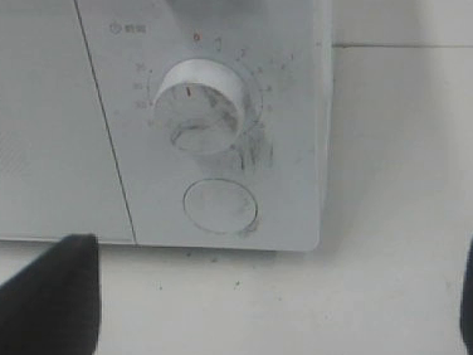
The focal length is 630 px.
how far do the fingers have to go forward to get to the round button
0.161 metres forward.
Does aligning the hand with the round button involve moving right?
nope
